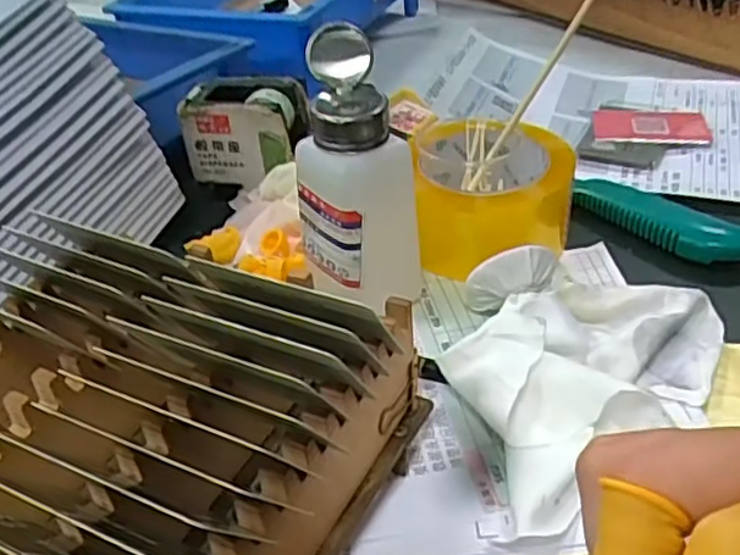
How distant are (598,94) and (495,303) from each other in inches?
12.48

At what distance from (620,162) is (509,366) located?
258 millimetres

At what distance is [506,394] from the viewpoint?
1.126 ft

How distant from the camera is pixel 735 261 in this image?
44.3 centimetres

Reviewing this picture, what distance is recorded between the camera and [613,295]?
1.340ft

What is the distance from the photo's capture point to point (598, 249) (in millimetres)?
465

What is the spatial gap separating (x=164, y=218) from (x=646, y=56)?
47.0cm

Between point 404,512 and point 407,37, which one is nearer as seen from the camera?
point 404,512

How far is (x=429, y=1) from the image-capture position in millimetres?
835

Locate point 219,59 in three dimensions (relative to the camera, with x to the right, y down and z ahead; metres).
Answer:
(-0.113, -0.164, 0.564)

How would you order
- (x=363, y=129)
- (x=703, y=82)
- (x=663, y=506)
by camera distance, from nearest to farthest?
1. (x=663, y=506)
2. (x=363, y=129)
3. (x=703, y=82)

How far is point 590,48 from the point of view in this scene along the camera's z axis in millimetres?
709

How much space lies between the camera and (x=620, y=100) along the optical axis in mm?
652

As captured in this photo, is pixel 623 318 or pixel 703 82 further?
pixel 703 82

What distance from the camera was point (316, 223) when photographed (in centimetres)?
40.1

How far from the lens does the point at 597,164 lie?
0.548 metres

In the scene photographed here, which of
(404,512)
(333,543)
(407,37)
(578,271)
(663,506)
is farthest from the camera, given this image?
(407,37)

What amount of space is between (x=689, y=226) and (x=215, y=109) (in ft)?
1.027

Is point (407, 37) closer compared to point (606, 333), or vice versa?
point (606, 333)

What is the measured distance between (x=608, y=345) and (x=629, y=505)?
0.790 ft

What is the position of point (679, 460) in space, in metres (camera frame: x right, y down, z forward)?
(0.066, 0.039, 0.160)

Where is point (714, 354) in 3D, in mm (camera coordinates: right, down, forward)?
(179, 40, 390)

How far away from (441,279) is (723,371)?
163 millimetres
